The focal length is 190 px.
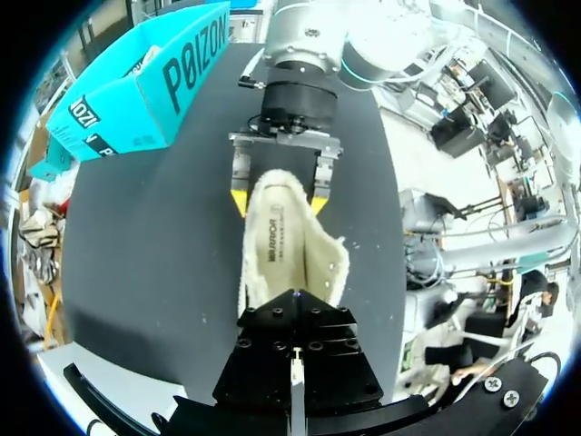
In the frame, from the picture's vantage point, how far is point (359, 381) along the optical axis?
48 millimetres

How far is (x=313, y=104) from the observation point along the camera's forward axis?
151 mm

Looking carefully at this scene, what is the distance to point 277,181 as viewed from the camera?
233 millimetres

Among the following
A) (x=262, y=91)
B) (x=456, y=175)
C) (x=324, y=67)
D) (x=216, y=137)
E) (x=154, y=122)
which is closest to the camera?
(x=324, y=67)

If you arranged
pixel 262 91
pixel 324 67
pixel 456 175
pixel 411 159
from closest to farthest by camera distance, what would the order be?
pixel 324 67
pixel 262 91
pixel 411 159
pixel 456 175

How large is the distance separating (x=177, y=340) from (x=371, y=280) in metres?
0.304

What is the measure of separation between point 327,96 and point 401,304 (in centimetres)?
33.5

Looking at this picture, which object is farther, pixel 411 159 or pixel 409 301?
pixel 411 159

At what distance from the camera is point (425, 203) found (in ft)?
2.951

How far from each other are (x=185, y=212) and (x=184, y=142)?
0.122 meters

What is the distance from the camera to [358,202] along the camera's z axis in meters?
0.302

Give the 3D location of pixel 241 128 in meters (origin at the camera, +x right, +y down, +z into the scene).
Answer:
(-0.090, -0.157, 0.283)

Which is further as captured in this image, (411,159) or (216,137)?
(411,159)

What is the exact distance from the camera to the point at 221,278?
0.747ft

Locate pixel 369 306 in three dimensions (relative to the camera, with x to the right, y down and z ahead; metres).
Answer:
(0.116, 0.131, 0.266)

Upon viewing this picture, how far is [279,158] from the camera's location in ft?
0.937

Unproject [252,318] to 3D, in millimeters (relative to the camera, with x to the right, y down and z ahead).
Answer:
(-20, 45, 81)

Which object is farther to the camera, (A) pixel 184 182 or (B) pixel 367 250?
(B) pixel 367 250

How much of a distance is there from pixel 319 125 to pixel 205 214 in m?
0.182

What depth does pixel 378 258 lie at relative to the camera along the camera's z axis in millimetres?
288

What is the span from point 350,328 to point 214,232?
21.4 cm

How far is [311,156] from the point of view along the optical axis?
0.985 feet

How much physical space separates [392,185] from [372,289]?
197 millimetres
